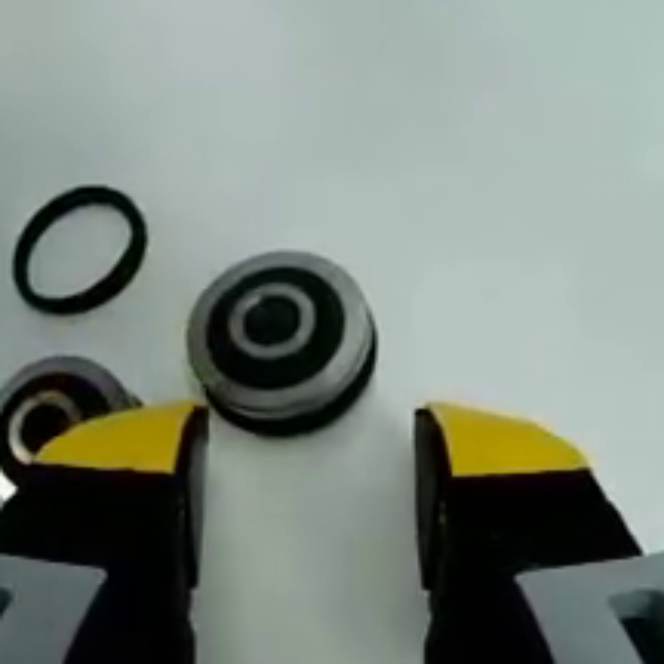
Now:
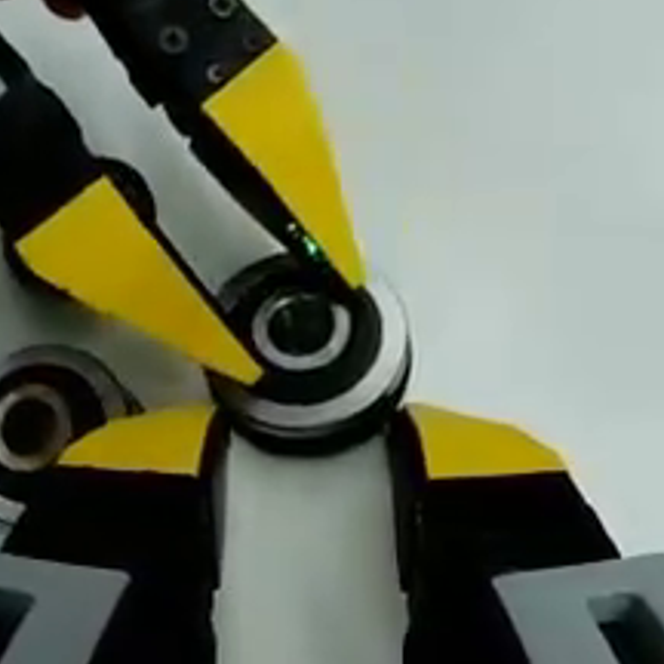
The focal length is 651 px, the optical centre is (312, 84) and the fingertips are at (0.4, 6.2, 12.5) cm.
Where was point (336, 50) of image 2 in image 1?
[310, 59]
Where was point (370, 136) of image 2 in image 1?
[342, 136]
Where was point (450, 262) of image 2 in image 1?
[418, 246]
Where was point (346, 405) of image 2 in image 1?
[314, 387]
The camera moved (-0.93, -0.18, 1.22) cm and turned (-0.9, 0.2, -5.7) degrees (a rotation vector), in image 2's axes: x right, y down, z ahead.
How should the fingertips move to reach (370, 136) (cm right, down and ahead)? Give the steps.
In image 1: (342, 136)
Lens distortion: small
Without the rotation = (342, 136) rotated by (0.9, -0.2, 5.7) degrees = (335, 128)
Parallax in x = 335 - 370 = -35 px
Pixels from centre = 335 - 312 = 23 px
Depth = (focal length × move right - pixels from centre × move ahead) / parallax = (651 × (-0.93) - 23 × 1.22) / (-35) = (-605.43 - 28.06) / (-35) = -633.49 / (-35) = 18.1 cm
Right of the camera = (x - centre x) × depth / focal length = (370 - 312) × 18.1 / 651 = 1.6 cm
Down from the camera = (y - centre y) × depth / focal length = (136 - 84) × 18.1 / 651 = 1.4 cm
From the fingertips = (right, down, depth) - fingertips = (1.6, 1.4, 18.1) - (0.4, 6.2, 12.5) = (1.2, -4.8, 5.6) cm
Between the fingers? no
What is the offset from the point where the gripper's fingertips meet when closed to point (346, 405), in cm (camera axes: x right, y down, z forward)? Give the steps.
In image 1: (314, 387)
Lens distortion: too large to triangulate
Depth ≈ 11.2 cm
Right of the camera ≈ 0.6 cm
Down from the camera ≈ 6.0 cm
From the fingertips = (right, down, depth) - fingertips = (0.6, 6.0, 11.2) - (0.4, 6.2, 12.5) = (0.2, -0.2, -1.3) cm
Between the fingers? yes
